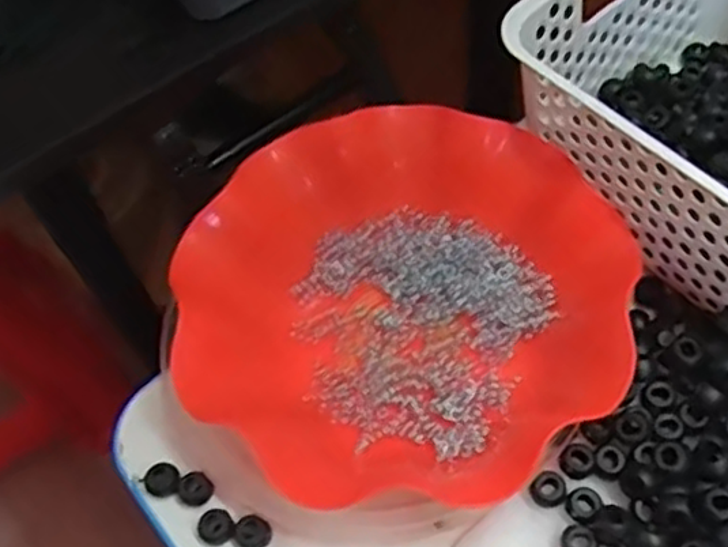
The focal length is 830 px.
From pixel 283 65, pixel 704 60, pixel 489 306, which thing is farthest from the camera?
pixel 283 65

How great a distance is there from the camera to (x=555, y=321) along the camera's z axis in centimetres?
44.0

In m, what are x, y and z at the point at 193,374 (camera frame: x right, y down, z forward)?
(-0.080, 0.048, 0.394)

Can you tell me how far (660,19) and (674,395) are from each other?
0.25 meters

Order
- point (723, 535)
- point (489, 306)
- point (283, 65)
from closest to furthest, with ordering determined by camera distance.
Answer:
point (723, 535), point (489, 306), point (283, 65)

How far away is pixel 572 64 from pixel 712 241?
15.3 cm

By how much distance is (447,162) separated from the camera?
486 millimetres

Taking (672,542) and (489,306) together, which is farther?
(489,306)

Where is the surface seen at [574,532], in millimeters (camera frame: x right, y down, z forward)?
(101, 124, 385)

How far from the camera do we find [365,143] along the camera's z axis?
1.614ft

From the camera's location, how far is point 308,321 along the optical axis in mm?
474

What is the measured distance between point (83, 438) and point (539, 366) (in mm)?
861

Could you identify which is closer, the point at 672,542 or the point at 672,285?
the point at 672,542

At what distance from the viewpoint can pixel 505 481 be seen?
362 millimetres

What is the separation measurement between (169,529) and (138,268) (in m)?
0.55

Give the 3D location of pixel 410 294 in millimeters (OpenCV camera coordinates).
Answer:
(27, 12, 469)

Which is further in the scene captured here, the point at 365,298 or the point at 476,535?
the point at 365,298

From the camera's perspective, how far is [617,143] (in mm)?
411

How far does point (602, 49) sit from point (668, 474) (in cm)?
26.3

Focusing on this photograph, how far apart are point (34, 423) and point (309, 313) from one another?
0.75 metres

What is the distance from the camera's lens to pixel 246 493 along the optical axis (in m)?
0.42

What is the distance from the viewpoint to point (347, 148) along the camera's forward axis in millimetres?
494

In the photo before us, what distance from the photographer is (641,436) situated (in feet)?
1.30
